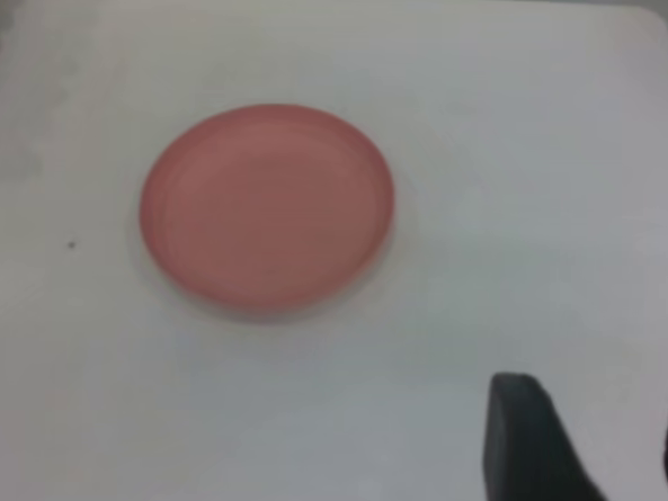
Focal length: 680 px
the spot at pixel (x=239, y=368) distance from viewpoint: 0.481 m
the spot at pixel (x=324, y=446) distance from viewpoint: 0.450 m
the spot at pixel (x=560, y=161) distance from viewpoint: 0.579 m
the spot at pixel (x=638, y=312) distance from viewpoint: 0.498 m
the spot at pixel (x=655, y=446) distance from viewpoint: 0.445 m
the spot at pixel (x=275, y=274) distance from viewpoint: 0.519 m
